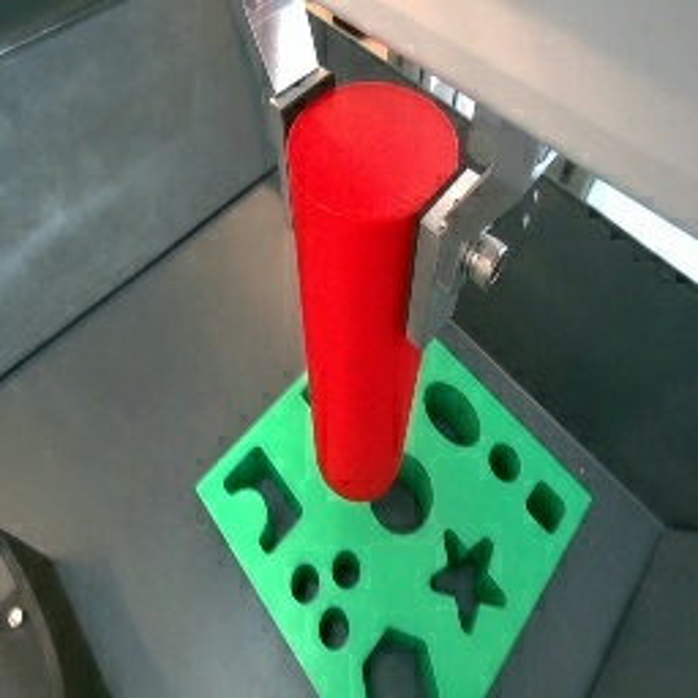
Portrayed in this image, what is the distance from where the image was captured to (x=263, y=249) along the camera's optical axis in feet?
1.732

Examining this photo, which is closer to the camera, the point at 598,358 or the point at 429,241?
the point at 429,241

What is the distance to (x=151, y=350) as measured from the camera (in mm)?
464

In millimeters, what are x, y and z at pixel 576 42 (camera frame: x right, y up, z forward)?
(35, 34, 62)

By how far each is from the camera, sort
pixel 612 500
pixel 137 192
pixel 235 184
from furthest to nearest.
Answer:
pixel 235 184
pixel 137 192
pixel 612 500

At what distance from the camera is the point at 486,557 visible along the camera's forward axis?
0.337m

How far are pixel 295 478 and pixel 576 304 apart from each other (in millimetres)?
263

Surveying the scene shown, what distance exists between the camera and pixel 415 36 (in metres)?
0.081

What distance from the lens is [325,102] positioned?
0.135 m

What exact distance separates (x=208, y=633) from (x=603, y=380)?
1.228ft

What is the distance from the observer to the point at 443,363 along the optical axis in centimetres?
39.9

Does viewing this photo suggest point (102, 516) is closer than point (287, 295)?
Yes

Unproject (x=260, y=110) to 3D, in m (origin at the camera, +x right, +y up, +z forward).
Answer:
(-0.110, 0.243, 0.575)

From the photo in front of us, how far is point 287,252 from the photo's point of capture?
526 mm

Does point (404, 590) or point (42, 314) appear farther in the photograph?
point (42, 314)

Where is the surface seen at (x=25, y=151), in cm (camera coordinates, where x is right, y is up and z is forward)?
(-32.4, 15.2, 43.3)

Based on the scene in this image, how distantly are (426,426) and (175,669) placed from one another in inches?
9.93

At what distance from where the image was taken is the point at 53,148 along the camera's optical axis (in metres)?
0.447

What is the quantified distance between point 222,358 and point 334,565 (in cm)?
21.4

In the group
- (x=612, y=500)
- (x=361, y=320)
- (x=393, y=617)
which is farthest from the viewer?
(x=612, y=500)

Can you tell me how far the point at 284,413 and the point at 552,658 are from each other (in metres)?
0.265

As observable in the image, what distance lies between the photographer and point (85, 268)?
479mm

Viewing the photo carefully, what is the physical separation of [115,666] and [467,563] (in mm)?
295
